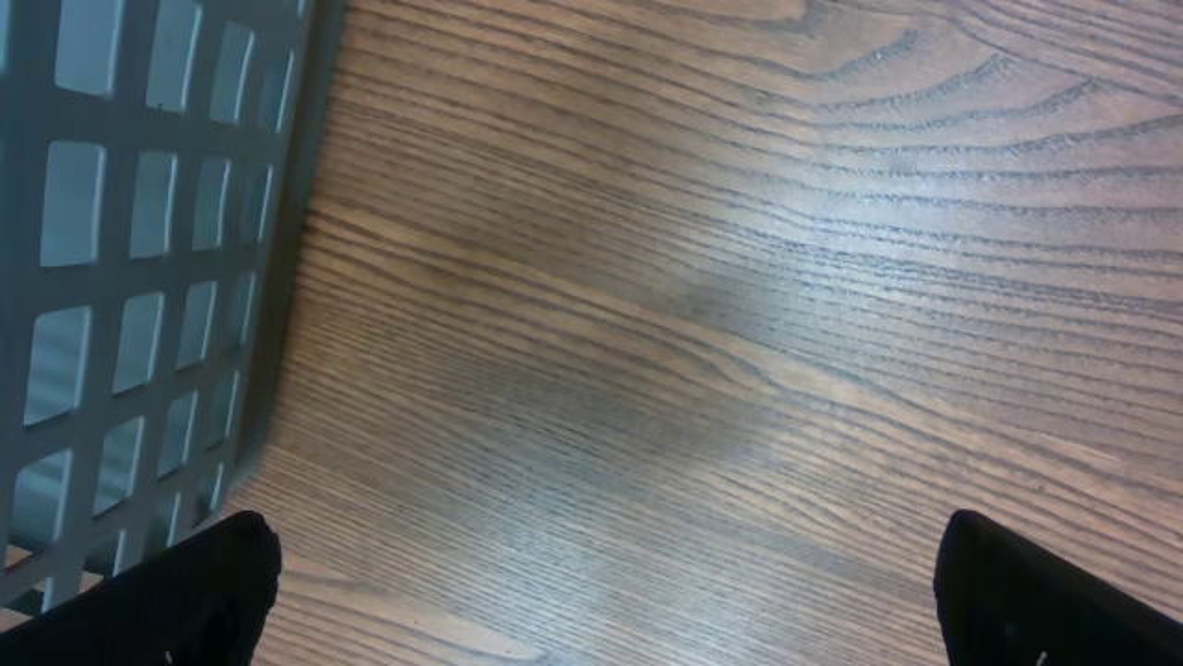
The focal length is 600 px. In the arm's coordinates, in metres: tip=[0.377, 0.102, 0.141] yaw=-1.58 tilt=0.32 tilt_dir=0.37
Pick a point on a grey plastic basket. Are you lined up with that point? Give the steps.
Grey plastic basket: pixel (145, 73)
Where the gripper would land: (638, 363)
Gap right in the picture ≈ -0.106 m
Gap up in the picture ≈ 0.084 m
Picture right, in the arm's axes = (cos(yaw), sin(yaw)) = (cos(-1.58), sin(-1.58)) = (-0.009, -1.000)
Picture up, in the arm's axes = (-sin(yaw), cos(yaw)) = (1.000, -0.009)
Move = gap right × picture right + gap up × picture up = -0.106 × (-0.009, -1.000) + 0.084 × (1.000, -0.009) = (0.085, 0.105) m
Target = tip + move = (0.377, 0.102) + (0.085, 0.105) = (0.462, 0.207) m
Distance to move = √(0.085² + 0.105²) = 0.135 m
Lined up (within 0.02 m)? 0.135 ≥ 0.02, so no
